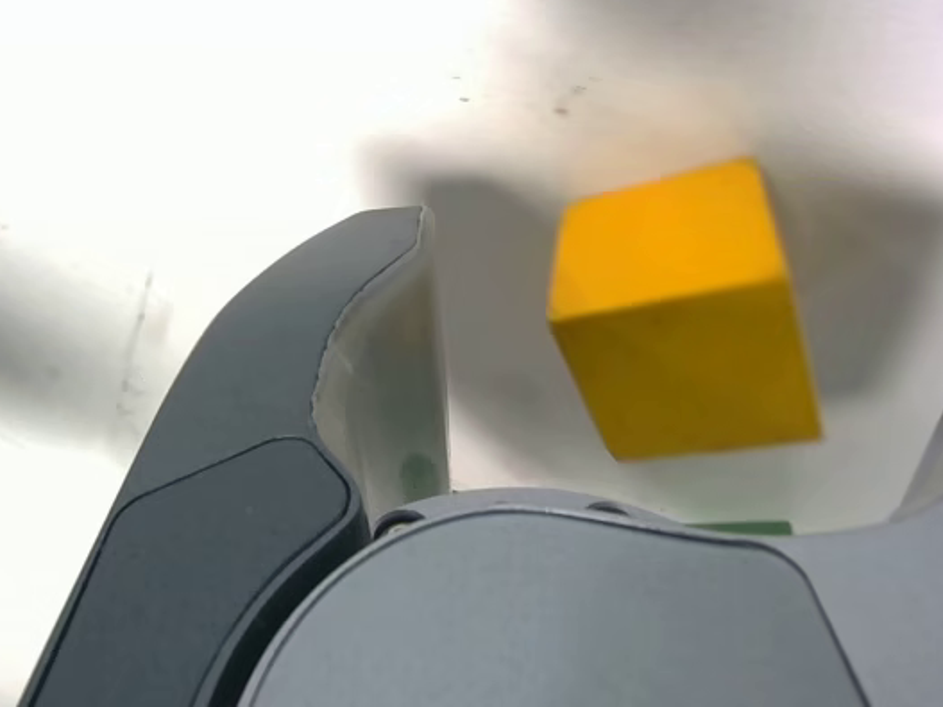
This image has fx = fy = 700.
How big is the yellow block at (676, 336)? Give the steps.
Real size ≈ 5.4 cm
Edge pixels: (642, 185), (703, 449)
Size in the image = √((703 − 642)² + (449 − 185)²) = 271 px
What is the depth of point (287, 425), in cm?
7.6
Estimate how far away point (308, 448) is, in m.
0.074
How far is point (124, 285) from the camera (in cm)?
20.7
